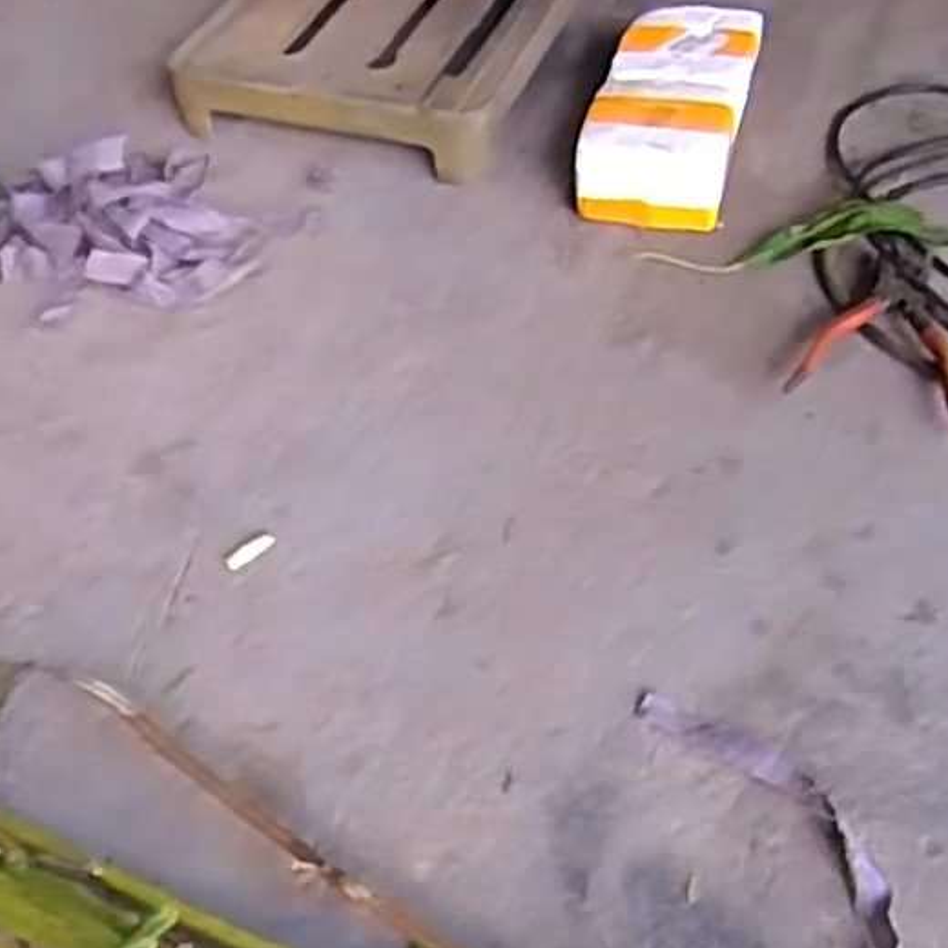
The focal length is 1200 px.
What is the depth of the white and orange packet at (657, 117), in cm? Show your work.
Opposite edges: (691, 4), (636, 228)
True size ≈ 19.9 cm
Size in pixels = √((691 − 636)² + (228 − 4)²) = 231 px
Depth = focal length × true size / size in pixels = 1200 × 19.9 / 231 = 103.4 cm
